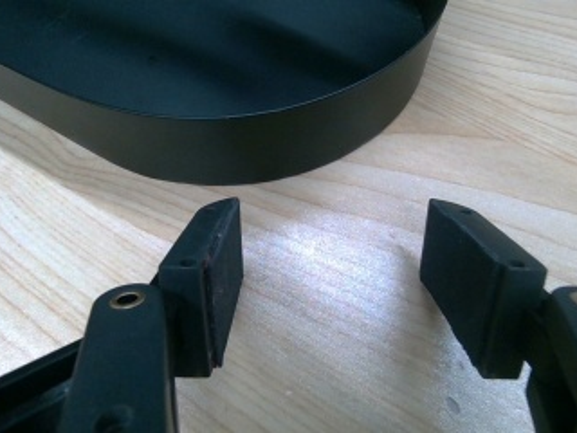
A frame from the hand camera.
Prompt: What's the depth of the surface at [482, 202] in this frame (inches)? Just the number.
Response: 4.6

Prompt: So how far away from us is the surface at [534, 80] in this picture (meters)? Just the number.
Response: 0.144

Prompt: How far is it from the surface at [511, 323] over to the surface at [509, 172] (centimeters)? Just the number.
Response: 7.4

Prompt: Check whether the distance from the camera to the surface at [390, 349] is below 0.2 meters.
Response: yes

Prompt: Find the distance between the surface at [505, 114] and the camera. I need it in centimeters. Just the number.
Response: 13.6

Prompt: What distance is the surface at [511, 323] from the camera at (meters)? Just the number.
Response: 0.066

